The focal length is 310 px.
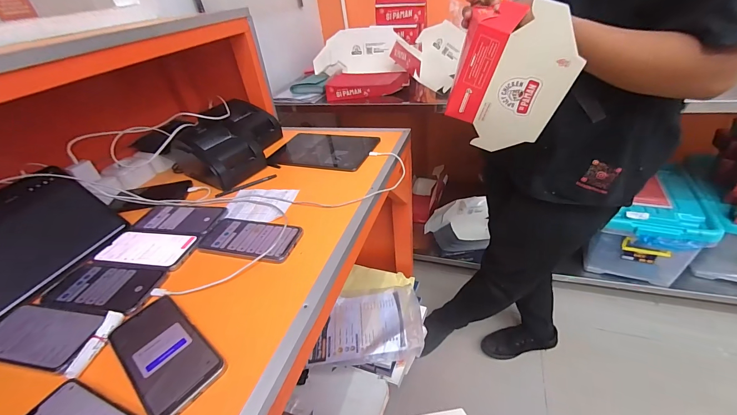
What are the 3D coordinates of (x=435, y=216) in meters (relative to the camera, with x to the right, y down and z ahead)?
(0.307, 0.042, 1.439)

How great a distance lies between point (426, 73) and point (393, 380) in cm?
102.2

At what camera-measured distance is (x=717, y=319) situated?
124.5 centimetres

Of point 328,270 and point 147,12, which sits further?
point 147,12

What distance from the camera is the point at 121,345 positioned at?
38.9 cm

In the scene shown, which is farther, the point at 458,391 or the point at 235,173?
the point at 458,391

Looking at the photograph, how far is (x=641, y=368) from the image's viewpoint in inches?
44.11

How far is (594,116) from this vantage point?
2.013ft

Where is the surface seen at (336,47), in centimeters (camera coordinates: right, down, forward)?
(-11.8, -58.9, 115.8)

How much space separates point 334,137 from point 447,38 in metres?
0.573

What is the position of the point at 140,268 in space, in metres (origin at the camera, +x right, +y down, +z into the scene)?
(-0.367, 0.099, 0.507)

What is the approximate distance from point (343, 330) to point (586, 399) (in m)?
0.987

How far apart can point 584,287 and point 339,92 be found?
124.8 centimetres

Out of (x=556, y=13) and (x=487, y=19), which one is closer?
(x=556, y=13)

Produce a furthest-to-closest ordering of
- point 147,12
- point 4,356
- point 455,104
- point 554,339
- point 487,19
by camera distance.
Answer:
point 554,339
point 147,12
point 455,104
point 487,19
point 4,356

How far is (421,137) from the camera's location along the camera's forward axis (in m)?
1.806

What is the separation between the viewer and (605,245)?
1201 mm

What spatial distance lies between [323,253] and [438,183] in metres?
1.181

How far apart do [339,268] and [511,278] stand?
640mm

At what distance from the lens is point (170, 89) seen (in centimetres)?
94.1

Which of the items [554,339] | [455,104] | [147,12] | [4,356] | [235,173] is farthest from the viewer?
[554,339]

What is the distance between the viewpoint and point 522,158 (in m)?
0.752

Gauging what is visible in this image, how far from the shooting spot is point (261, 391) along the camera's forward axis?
328mm
